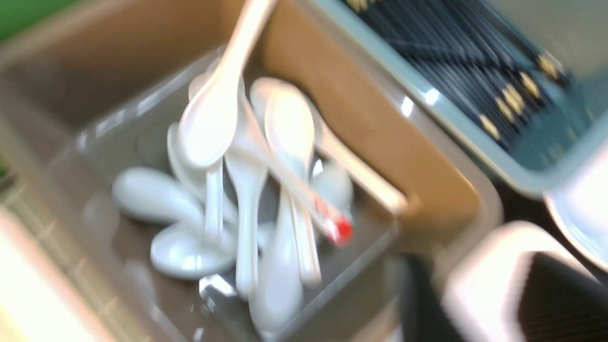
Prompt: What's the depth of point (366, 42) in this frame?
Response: About 29.4 centimeters.

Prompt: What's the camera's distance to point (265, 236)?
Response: About 31.5 centimeters.

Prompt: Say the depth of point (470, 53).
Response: About 41.3 centimeters.

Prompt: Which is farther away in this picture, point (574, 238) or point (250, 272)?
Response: Point (574, 238).

